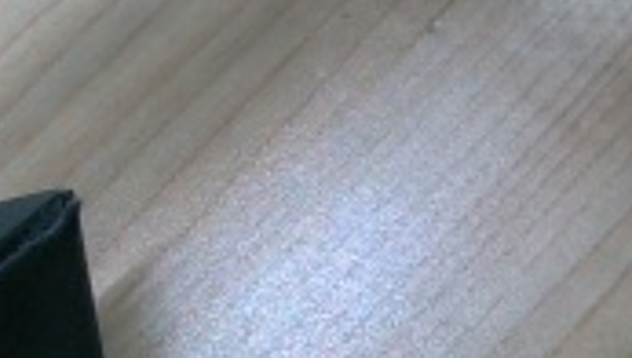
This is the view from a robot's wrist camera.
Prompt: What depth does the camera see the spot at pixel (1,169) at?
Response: roughly 129 mm

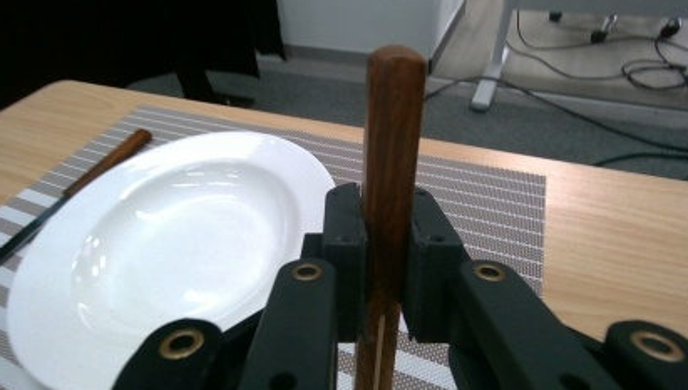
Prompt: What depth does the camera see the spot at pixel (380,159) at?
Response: roughly 74 mm

